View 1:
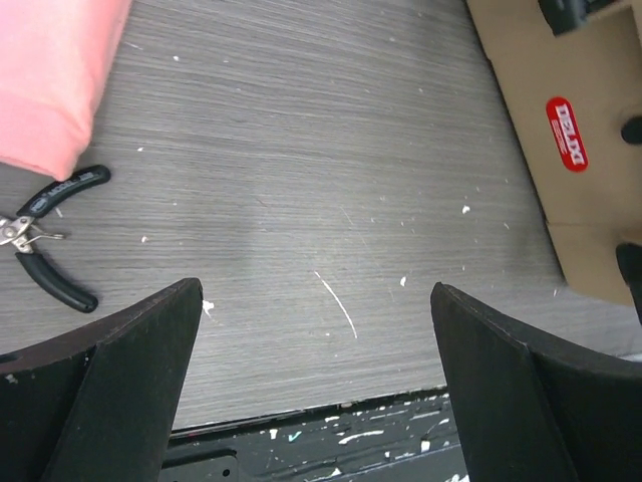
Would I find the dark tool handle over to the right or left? left
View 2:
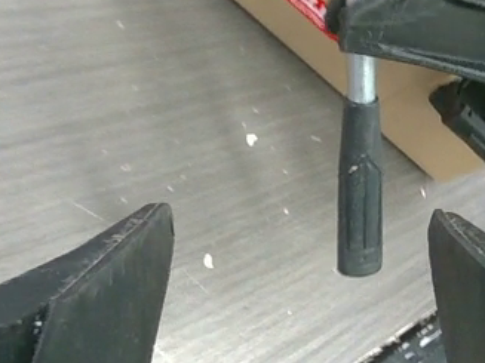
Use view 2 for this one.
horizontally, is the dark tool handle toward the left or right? right
